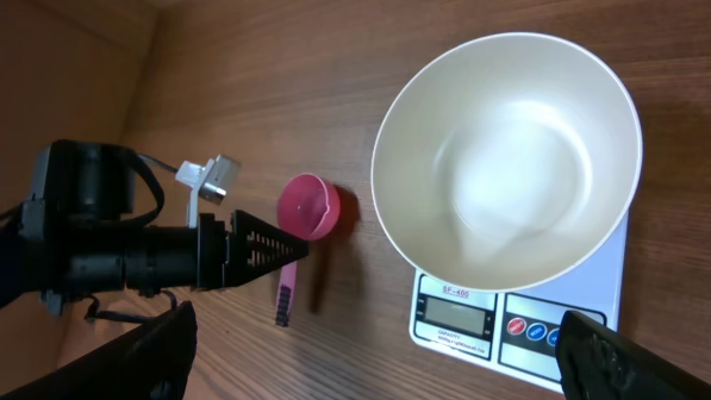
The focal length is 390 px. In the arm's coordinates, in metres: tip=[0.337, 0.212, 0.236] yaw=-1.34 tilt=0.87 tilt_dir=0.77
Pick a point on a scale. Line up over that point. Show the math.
Scale: pixel (523, 323)
Going straight down, the gripper lands at: (540, 308)
Error right in the picture ≈ -0.014 m
Error up in the picture ≈ -0.010 m
Picture right, in the arm's axes = (cos(yaw), sin(yaw)) = (cos(-1.34), sin(-1.34)) = (0.229, -0.973)
Picture up, in the arm's axes = (-sin(yaw), cos(yaw)) = (0.973, 0.229)
Move = error right × picture right + error up × picture up = -0.014 × (0.229, -0.973) + (-0.010) × (0.973, 0.229) = (-0.013, 0.011) m
Goal = tip + move = (0.337, 0.212) + (-0.013, 0.011) = (0.324, 0.223) m
Length of the move = √((-0.013)² + 0.011²) = 0.017 m
Already lined up (within 0.02 m)? 0.017 < 0.02, so yes
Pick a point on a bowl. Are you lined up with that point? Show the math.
Bowl: pixel (506, 162)
Going straight down, the gripper lands at: (540, 308)
Error right in the picture ≈ -0.011 m
Error up in the picture ≈ 0.110 m
Picture right, in the arm's axes = (cos(yaw), sin(yaw)) = (cos(-1.34), sin(-1.34)) = (0.229, -0.973)
Picture up, in the arm's axes = (-sin(yaw), cos(yaw)) = (0.973, 0.229)
Move = error right × picture right + error up × picture up = -0.011 × (0.229, -0.973) + 0.110 × (0.973, 0.229) = (0.105, 0.036) m
Goal = tip + move = (0.337, 0.212) + (0.105, 0.036) = (0.442, 0.248) m
Length of the move = √(0.105² + 0.036²) = 0.111 m
Lined up (within 0.02 m)? 0.111 ≥ 0.02, so no
